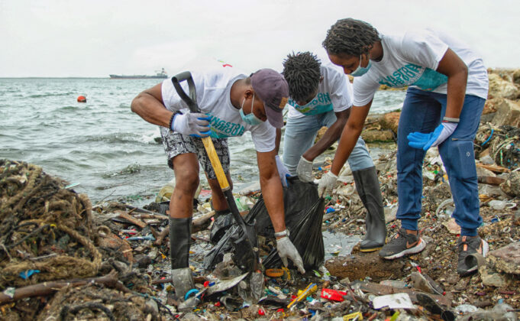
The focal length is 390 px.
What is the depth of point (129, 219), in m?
4.193
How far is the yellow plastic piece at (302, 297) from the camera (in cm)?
265.0
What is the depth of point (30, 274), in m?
1.671
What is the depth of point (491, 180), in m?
4.250
